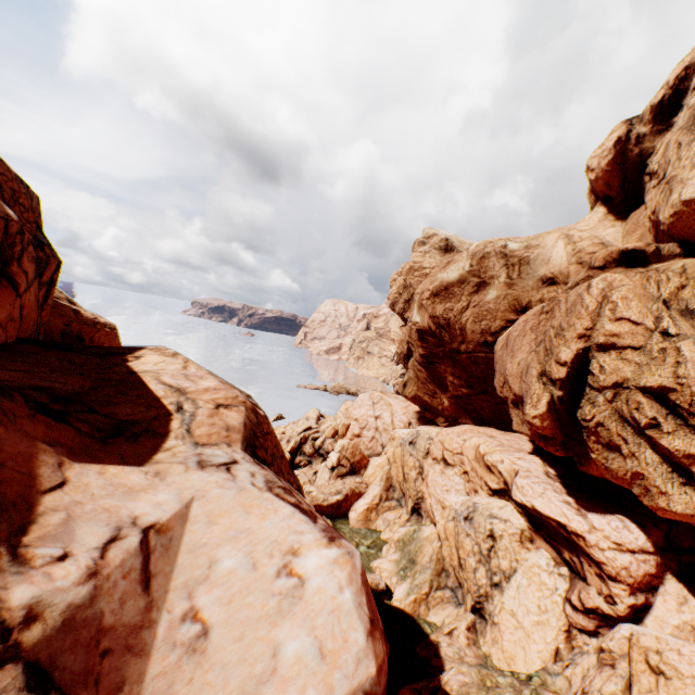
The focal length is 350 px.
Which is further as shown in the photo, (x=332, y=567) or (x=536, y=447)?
(x=536, y=447)

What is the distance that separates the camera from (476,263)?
24500 mm

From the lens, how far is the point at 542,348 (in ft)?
54.0

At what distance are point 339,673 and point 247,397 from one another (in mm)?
11512

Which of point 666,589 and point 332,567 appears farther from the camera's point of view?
point 666,589

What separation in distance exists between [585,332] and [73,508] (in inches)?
655

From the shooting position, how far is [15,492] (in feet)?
22.1

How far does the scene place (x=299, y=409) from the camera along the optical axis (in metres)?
67.2

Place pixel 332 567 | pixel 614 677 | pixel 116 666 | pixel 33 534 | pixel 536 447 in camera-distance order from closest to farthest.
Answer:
pixel 116 666, pixel 33 534, pixel 332 567, pixel 614 677, pixel 536 447

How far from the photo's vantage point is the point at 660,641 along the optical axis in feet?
33.9

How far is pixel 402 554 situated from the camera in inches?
973

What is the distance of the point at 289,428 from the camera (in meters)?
46.4

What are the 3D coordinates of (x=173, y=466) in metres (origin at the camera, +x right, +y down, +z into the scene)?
(-4.84, 3.30, 9.65)

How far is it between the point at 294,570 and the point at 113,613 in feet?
11.7

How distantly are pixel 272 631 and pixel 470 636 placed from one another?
16.7 metres

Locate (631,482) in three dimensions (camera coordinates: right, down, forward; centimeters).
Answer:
(1017, 484, 1245)

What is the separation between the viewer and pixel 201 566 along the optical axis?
762cm

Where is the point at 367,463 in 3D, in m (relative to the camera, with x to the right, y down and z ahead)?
(2.15, 12.37, 37.16)

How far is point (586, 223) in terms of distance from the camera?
20094mm

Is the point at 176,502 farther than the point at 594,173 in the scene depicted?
No

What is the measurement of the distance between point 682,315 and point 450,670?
16.1 metres

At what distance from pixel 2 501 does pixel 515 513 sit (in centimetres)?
2173

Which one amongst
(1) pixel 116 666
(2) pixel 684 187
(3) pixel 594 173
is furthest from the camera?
(3) pixel 594 173
